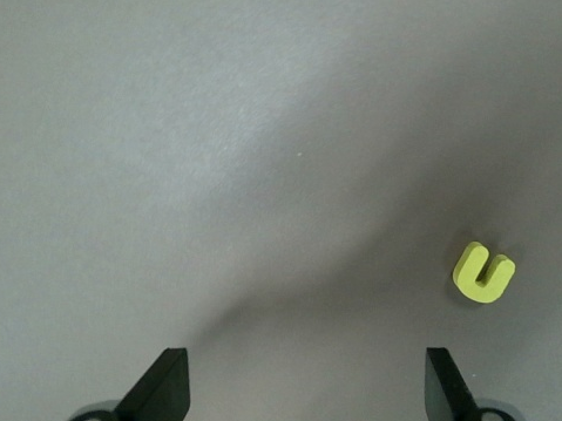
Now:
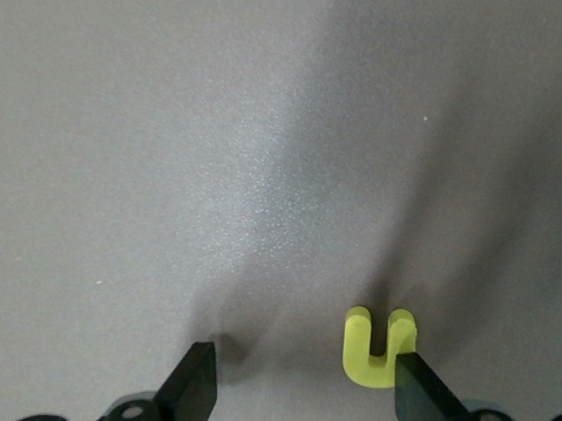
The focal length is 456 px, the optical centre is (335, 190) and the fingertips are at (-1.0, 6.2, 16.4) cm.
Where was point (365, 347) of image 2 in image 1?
[477, 270]
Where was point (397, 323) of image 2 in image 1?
[506, 261]
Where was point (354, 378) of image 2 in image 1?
[462, 288]
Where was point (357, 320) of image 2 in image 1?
[480, 250]
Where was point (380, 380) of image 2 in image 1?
[478, 295]
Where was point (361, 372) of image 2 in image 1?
[468, 285]
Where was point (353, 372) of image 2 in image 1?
[463, 284]
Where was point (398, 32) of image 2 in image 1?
out of view
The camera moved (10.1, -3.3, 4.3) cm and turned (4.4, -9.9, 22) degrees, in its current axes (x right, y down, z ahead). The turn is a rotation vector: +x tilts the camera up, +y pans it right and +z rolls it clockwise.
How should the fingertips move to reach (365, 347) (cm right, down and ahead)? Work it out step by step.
In image 1: (477, 270)
Lens distortion: small
Without the rotation = (477, 270) rotated by (-4.4, 9.9, -22) degrees = (599, 233)
Disparity in x = 599 - 365 = 234 px
Pixels from centre = 599 - 335 = 264 px
Depth = (focal length * move right - pixels from centre * move ahead) / disparity = (456 * 10.1 - 264 * 4.3) / 234 = (4605.6 - 1135.2) / 234 = 3470.4 / 234 = 14.8 cm
Right of the camera = (x - centre x) * depth / focal length = (365 - 335) * 14.8 / 456 = 1.0 cm
Down from the camera = (y - centre y) * depth / focal length = (347 - 190) * 14.8 / 456 = 5.1 cm
Offset = (right, down, depth) - fingertips = (1.0, 5.1, 14.8) - (-1.0, 6.2, 16.4) = (2.0, -1.1, -1.6) cm
Between the fingers? maybe
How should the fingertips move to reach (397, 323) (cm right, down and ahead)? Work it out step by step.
In image 1: (506, 261)
Lens distortion: small
Without the rotation = (506, 261) rotated by (-4.4, 9.9, -22) degrees = (627, 212)
Disparity in x = 627 - 397 = 230 px
Pixels from centre = 627 - 335 = 292 px
Depth = (focal length * move right - pixels from centre * move ahead) / disparity = (456 * 10.1 - 292 * 4.3) / 230 = (4605.6 - 1255.6) / 230 = 3350 / 230 = 14.6 cm
Right of the camera = (x - centre x) * depth / focal length = (397 - 335) * 14.6 / 456 = 2.0 cm
Down from the camera = (y - centre y) * depth / focal length = (323 - 190) * 14.6 / 456 = 4.3 cm
Offset = (right, down, depth) - fingertips = (2.0, 4.3, 14.6) - (-1.0, 6.2, 16.4) = (3.0, -1.9, -1.8) cm
Between the fingers? no
